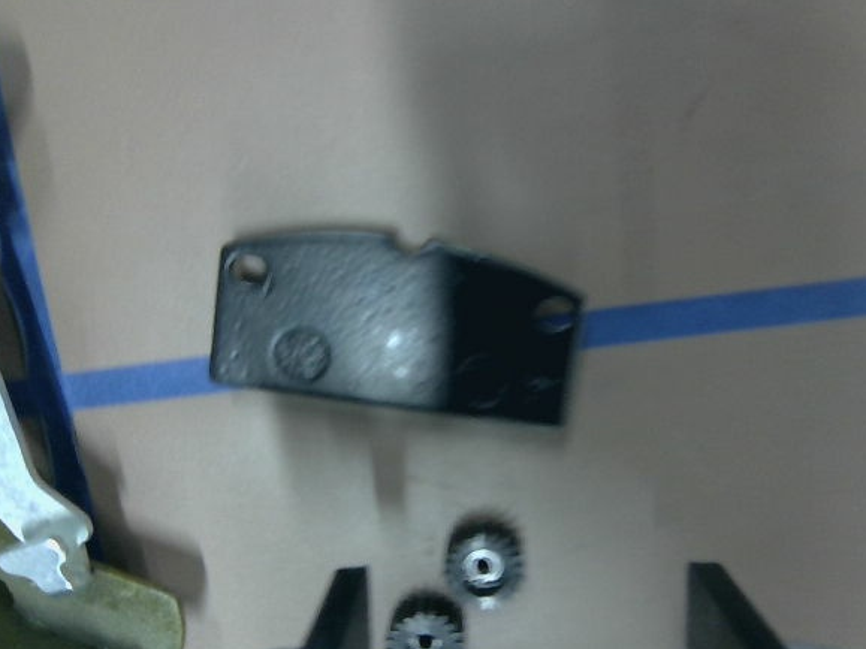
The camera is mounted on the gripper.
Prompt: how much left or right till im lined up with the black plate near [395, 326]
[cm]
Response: 3.1 cm to the left

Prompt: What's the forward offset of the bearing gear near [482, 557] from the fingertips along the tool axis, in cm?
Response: Approximately 2.8 cm

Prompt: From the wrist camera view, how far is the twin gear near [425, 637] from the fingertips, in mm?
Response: Approximately 46 mm

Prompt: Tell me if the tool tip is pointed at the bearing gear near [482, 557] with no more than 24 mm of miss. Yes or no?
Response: Yes

